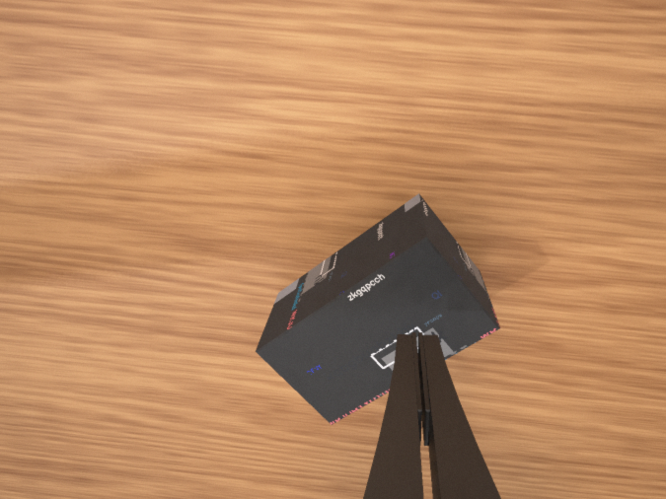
What distance along the pointing axis separates the jaws from the box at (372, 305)? [cm] Reply in plain English.
Answer:
The gripper's remaining advance to be level with the box is 3.1 cm.
please estimate depth for the surface at (476, 41)
[cm] Reply in plain English.
Answer:
Seen from the camera, the surface at (476, 41) lies at a depth of 21.5 cm.
Along the approach axis, how far is the surface at (458, 257) ahead of the jaws? [cm] Reply in plain English.
Answer:
The remaining forward travel before the fingers are even with the surface at (458, 257) is 5.8 cm.
The box: left or right of the hand? Reply in plain English.
Answer:
The lateral correction needed for the box is to the left.
Does the direction the gripper faces take it within 4.1 cm of the surface at (458, 257)?
Answer:
yes
